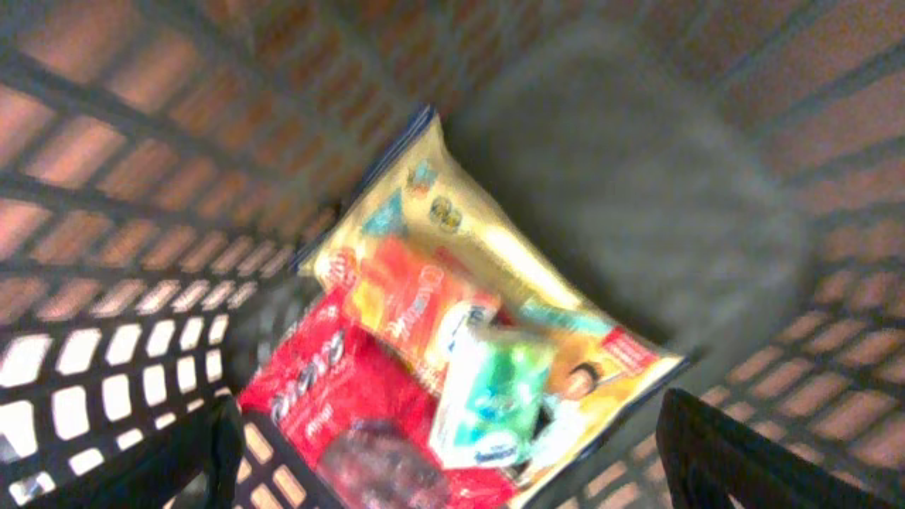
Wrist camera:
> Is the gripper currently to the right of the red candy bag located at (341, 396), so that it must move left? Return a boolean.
True
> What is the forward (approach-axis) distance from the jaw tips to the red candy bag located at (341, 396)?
5.5 inches.
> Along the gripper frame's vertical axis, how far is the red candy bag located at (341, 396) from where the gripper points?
Down: 4.9 inches.
